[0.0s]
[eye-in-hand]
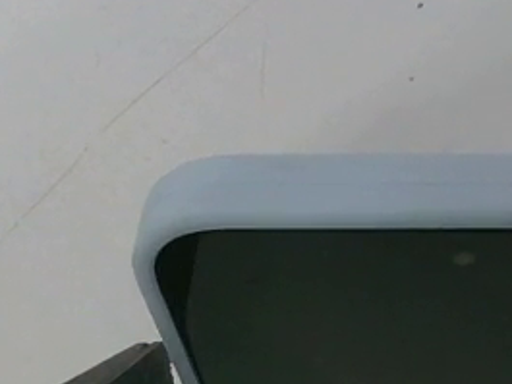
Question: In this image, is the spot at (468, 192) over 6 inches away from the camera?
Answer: No.

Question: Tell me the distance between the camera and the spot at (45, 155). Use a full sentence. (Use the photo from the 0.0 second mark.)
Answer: The distance between the lens and the spot at (45, 155) is 13 inches.

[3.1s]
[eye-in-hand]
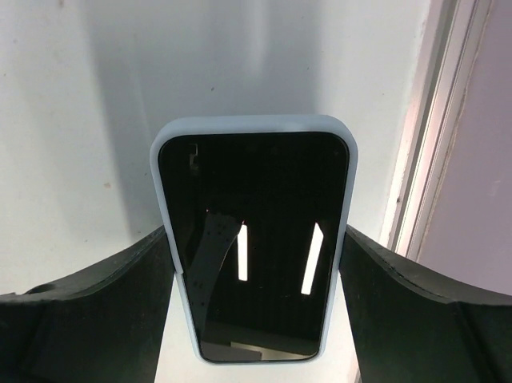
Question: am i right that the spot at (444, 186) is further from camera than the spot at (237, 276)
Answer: Yes.

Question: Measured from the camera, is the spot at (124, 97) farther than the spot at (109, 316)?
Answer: Yes.

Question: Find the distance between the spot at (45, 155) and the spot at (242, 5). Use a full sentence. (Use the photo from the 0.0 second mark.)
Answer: The spot at (242, 5) lies at a distance from the spot at (45, 155) of about 4 inches.

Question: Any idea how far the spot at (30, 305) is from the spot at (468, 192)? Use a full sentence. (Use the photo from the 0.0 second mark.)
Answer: The Euclidean distance from the spot at (30, 305) to the spot at (468, 192) measures 10 inches.

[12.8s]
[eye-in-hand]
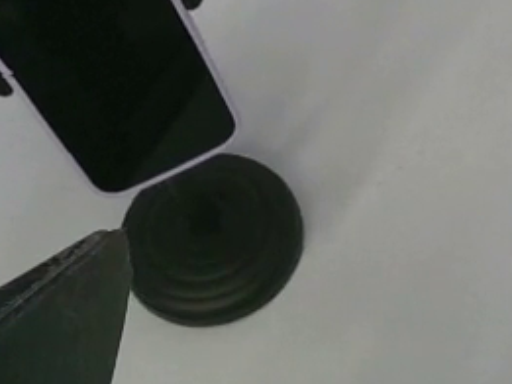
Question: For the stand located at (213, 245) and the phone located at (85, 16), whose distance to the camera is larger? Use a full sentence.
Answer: Of the pair the stand located at (213, 245) and the phone located at (85, 16), the one farther out is the stand.

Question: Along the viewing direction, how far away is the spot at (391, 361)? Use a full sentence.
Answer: The spot at (391, 361) has a depth from the camera of 16 inches.

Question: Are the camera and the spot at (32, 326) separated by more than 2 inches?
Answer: Yes.

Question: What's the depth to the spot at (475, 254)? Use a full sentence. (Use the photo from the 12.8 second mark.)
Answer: The range from the camera to the spot at (475, 254) is 17 inches.

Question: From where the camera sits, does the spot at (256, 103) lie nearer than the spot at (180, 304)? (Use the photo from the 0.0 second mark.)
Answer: No.

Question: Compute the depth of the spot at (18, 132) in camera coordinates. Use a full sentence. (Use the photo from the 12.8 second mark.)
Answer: From the lens, the spot at (18, 132) is about 23 inches away.

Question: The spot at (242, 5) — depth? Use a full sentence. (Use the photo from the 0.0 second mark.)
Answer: Measured from the camera, the spot at (242, 5) is 14 inches away.

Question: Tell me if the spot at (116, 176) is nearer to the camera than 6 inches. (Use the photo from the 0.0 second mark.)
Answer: No.

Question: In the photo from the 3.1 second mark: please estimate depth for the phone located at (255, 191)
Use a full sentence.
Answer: In camera coordinates, the phone located at (255, 191) has a depth of 5 inches.

